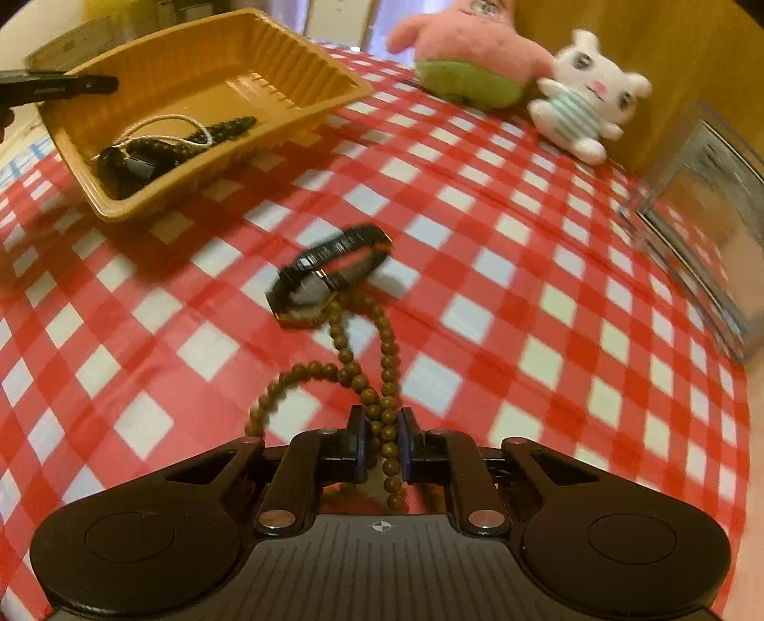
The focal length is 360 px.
> If the wrist turned the camera toward the yellow tray @ <221, 68>, would it be turning right or left?
A) right B) left
B
> Is a right pan the correct fix for the yellow tray @ <221, 68> being off-centre?
A) yes B) no
B
